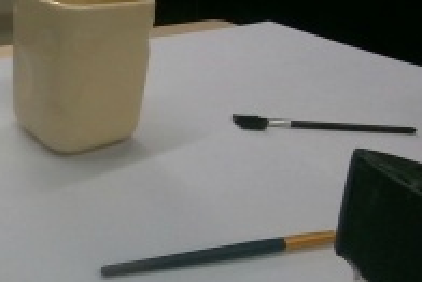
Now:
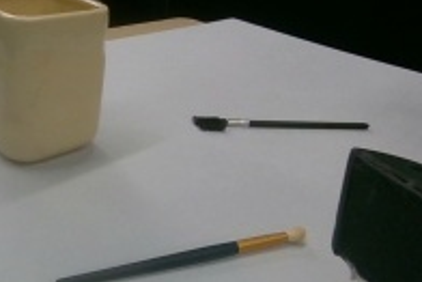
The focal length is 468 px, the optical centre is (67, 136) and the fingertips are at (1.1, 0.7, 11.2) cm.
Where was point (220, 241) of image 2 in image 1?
[266, 236]
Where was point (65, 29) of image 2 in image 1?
[113, 19]
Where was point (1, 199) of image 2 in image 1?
[42, 188]
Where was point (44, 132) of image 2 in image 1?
[86, 124]
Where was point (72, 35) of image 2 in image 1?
[119, 26]
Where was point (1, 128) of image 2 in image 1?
[43, 118]
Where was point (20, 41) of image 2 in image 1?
[68, 31]
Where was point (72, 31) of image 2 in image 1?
[119, 22]
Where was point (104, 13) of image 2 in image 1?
[151, 5]
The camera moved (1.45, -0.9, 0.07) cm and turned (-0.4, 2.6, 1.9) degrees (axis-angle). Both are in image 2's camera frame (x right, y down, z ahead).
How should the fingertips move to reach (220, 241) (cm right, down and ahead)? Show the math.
Match in image 1: (266, 236)
Lens distortion: small
Without the rotation = (266, 236) rotated by (0.4, -2.6, -1.9) degrees = (244, 225)
Shift in x = 244 - 220 = 24 px
Pixels from centre = 244 - 67 = 177 px
Depth = (focal length × move right - pixels from centre × move ahead) / shift = (468 × 1.45 - 177 × 0.07) / 24 = (678.6 - 12.39) / 24 = 666.21 / 24 = 27.8 cm
Right of the camera = (x - centre x) × depth / focal length = (220 - 67) × 27.8 / 468 = 9.1 cm
Down from the camera = (y - centre y) × depth / focal length = (241 - 136) × 27.8 / 468 = 6.2 cm
Offset = (right, down, depth) - fingertips = (9.1, 6.2, 27.8) - (1.1, 0.7, 11.2) = (8.0, 5.5, 16.6) cm
Would the fingertips close on that exact spot? no
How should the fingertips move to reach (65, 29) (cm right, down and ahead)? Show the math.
Match in image 1: (113, 19)
Lens distortion: small
Without the rotation = (113, 19) rotated by (0.4, -2.6, -1.9) degrees = (88, 15)
Shift in x = 88 - 65 = 23 px
Pixels from centre = 88 - 67 = 21 px
Depth = (focal length × move right - pixels from centre × move ahead) / shift = (468 × 1.45 - 21 × 0.07) / 23 = (678.6 - 1.47) / 23 = 677.13 / 23 = 29.4 cm
Right of the camera = (x - centre x) × depth / focal length = (65 - 67) × 29.4 / 468 = -0.1 cm
Down from the camera = (y - centre y) × depth / focal length = (29 - 136) × 29.4 / 468 = -6.7 cm
Offset = (right, down, depth) - fingertips = (-0.1, -6.7, 29.4) - (1.1, 0.7, 11.2) = (-1.2, -7.4, 18.2) cm
Would the fingertips close on that exact spot? no
